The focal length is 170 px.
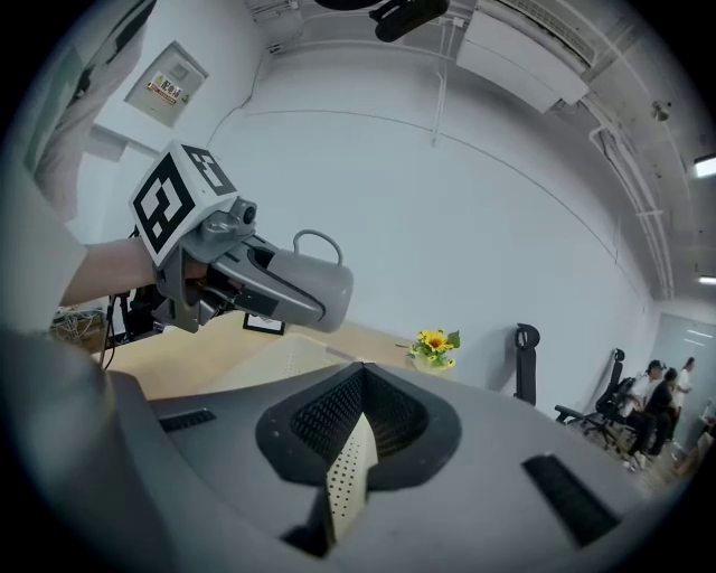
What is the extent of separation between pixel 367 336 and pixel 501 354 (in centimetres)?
101.4

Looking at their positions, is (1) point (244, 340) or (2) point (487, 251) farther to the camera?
(2) point (487, 251)

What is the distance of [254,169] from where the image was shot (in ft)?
3.347

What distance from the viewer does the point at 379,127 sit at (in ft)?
3.008

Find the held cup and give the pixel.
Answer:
[302, 284]

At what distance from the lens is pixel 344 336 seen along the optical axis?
0.801 m

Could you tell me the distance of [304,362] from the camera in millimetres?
385

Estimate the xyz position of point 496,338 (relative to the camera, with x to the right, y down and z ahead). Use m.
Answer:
(0.941, 0.379, 0.958)

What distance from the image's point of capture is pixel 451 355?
1000 millimetres

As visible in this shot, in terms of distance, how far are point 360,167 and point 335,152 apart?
21.9cm

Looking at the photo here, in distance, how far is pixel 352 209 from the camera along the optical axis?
3.210 ft

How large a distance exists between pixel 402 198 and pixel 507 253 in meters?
0.789

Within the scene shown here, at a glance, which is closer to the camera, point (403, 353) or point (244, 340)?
point (244, 340)

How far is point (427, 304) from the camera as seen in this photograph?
984 mm

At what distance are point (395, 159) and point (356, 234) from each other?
22.14 inches

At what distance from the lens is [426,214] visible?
939mm

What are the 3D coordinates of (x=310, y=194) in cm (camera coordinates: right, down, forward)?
(-32.3, -58.2, 99.6)

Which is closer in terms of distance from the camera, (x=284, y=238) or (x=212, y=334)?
(x=212, y=334)
